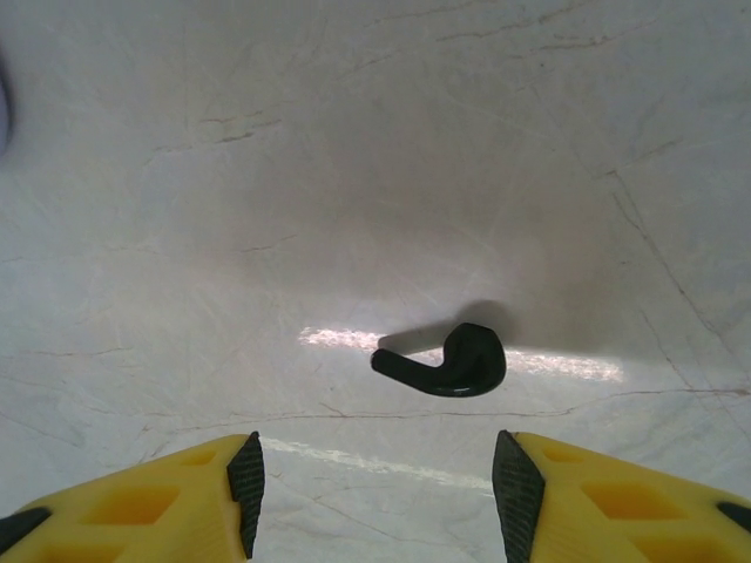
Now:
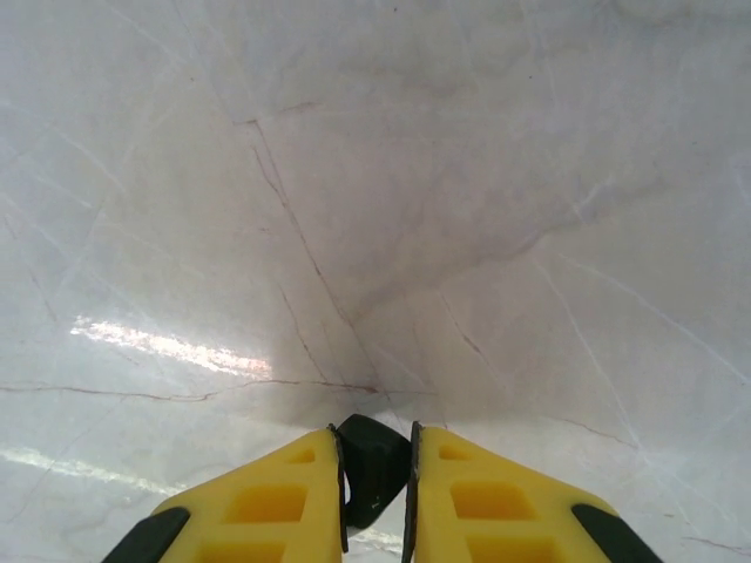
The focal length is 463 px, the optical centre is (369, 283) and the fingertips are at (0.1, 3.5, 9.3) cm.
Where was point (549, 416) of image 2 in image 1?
out of view
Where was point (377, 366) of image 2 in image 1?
[748, 370]
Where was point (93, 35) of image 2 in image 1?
[466, 137]
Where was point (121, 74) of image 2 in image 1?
[489, 161]
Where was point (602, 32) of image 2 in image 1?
out of view
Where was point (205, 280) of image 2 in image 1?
[566, 314]
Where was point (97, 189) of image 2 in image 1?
[471, 255]
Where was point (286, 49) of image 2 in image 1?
[645, 102]
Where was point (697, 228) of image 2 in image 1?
out of view
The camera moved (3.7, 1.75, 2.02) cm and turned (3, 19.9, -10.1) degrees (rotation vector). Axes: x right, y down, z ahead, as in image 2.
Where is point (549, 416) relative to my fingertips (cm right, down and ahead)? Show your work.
Same point in image 1: out of view, so can't triangulate
Depth ≈ 10.1 cm
Right of the camera = (x - centre x) * depth / focal length = (549 - 369) * 10.1 / 463 = 3.9 cm
Down from the camera = (y - centre y) * depth / focal length = (416 - 283) * 10.1 / 463 = 2.9 cm
Offset = (right, down, depth) - fingertips = (3.9, 2.9, 10.1) - (0.1, 3.5, 9.3) = (3.8, -0.6, 0.8) cm
Between the fingers? maybe
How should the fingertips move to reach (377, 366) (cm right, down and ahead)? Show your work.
Same point in image 1: (748, 370)
Lens distortion: small
With the camera's turn undone = (748, 370) rotated by (-3, -19.9, 10.1) degrees = (517, 420)
Shift in x = 517 - 377 = 140 px
Pixels from centre = 517 - 369 = 148 px
Depth = (focal length * move right - pixels from centre * move ahead) / shift = (463 * 3.7 - 148 * 2.02) / 140 = (1713.1 - 298.96) / 140 = 1414.14 / 140 = 10.1 cm
Right of the camera = (x - centre x) * depth / focal length = (377 - 369) * 10.1 / 463 = 0.2 cm
Down from the camera = (y - centre y) * depth / focal length = (366 - 283) * 10.1 / 463 = 1.8 cm
Offset = (right, down, depth) - fingertips = (0.2, 1.8, 10.1) - (0.1, 3.5, 9.3) = (0.1, -1.7, 0.8) cm
Between the fingers? maybe
